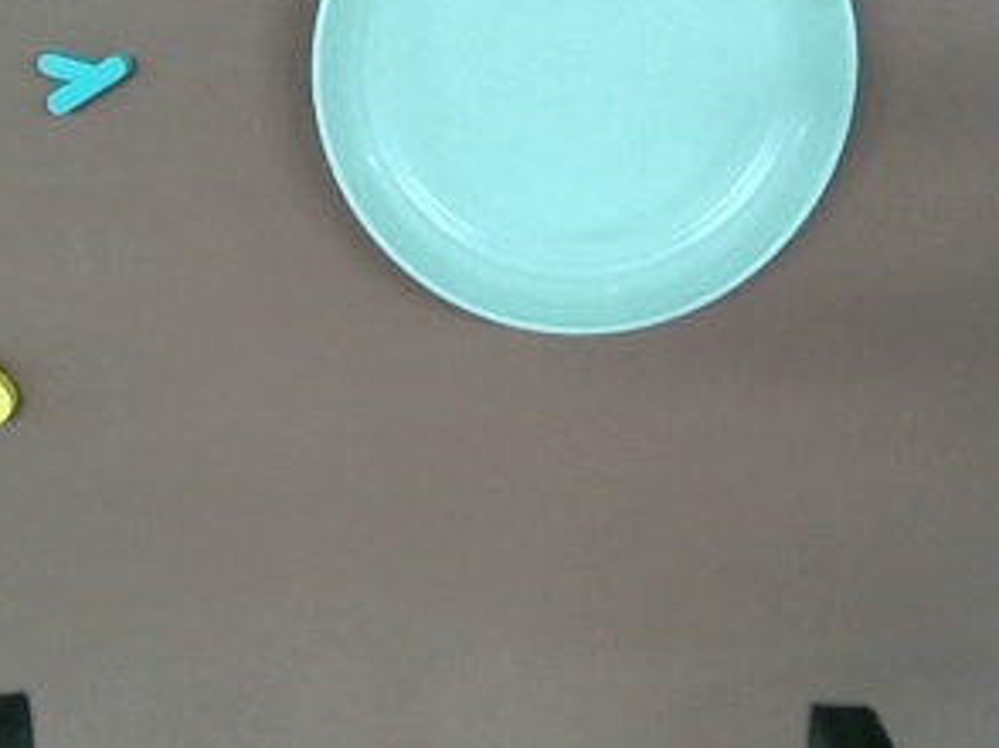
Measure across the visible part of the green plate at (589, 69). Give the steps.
Physical span ≈ 19.8 cm
Edge pixels: (314, 64), (857, 64)
Apparent span = 857 - 314 = 543 px
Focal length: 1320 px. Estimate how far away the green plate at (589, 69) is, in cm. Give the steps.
Distance from the camera = focal length * physical span / apparent span = 1320 * 19.8 / 543 = 48.1 cm
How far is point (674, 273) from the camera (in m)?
0.515
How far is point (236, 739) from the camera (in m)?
0.599
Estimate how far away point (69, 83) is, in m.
0.498
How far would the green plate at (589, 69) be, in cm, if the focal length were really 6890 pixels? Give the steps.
Distance from the camera = focal length * physical span / apparent span = 6890 * 19.8 / 543 = 251.2 cm
